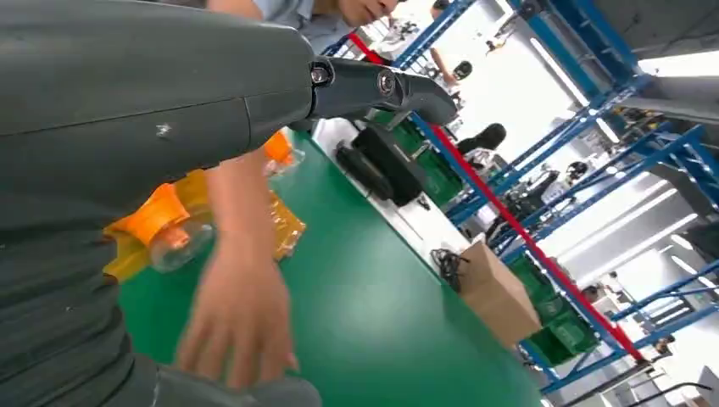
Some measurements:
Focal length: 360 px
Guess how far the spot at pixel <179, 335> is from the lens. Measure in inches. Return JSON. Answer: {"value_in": 12.9}
